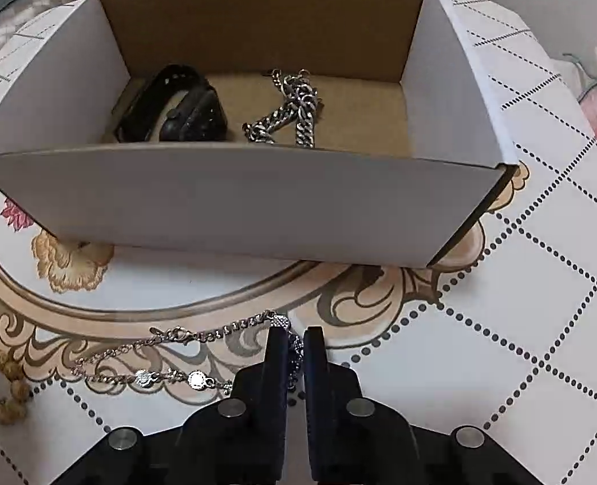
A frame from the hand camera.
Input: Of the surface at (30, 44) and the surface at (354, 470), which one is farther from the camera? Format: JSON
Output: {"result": "surface at (30, 44)"}
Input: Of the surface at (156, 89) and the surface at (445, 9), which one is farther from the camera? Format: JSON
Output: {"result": "surface at (156, 89)"}
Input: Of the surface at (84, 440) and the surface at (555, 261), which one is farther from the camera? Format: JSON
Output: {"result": "surface at (555, 261)"}
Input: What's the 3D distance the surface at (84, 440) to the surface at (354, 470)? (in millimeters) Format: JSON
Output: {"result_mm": 114}
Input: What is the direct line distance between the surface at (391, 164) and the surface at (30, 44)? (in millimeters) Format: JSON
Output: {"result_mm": 373}
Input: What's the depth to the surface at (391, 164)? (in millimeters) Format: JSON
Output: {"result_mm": 81}
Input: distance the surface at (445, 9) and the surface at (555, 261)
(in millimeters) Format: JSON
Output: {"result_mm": 128}
